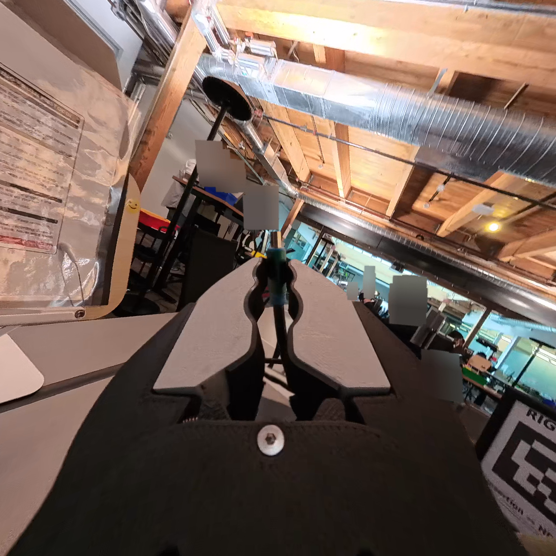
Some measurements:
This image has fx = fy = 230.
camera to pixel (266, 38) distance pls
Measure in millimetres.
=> around 2707 mm
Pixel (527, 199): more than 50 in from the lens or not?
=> yes
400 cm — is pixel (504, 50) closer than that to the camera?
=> yes
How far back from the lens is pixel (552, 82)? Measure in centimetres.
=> around 155.7 cm
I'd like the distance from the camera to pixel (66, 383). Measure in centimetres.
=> around 36.5 cm
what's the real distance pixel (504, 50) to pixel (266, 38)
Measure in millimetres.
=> around 2381 mm
